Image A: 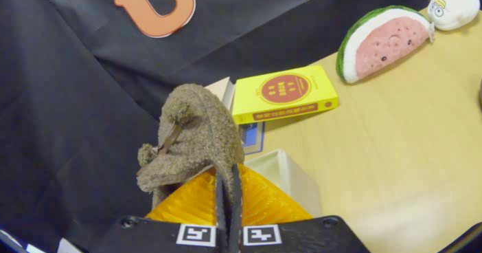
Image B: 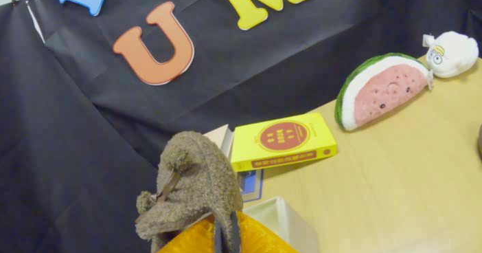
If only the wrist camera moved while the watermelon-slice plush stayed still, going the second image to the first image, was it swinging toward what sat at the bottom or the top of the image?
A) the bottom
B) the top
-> A
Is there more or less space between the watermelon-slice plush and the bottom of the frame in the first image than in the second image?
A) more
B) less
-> A
